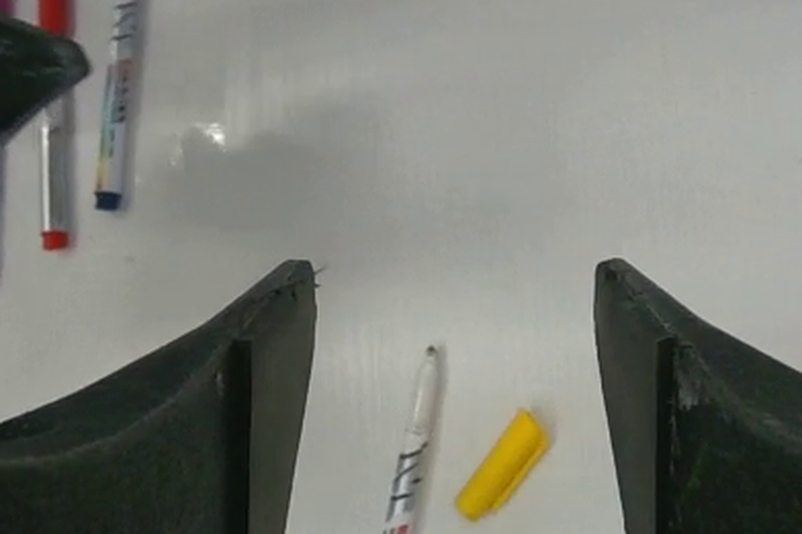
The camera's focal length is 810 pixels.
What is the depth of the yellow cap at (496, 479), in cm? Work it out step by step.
Physical size ≈ 4.1 cm
Edge pixels: (468, 519), (538, 422)
Apparent size = √((538 − 468)² + (519 − 422)²) = 120 px
Depth = focal length × physical size ÷ apparent size = 810 × 4.1 ÷ 120 = 27.7 cm
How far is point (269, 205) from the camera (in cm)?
32.8
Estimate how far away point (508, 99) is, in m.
0.308
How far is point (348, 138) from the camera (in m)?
0.324
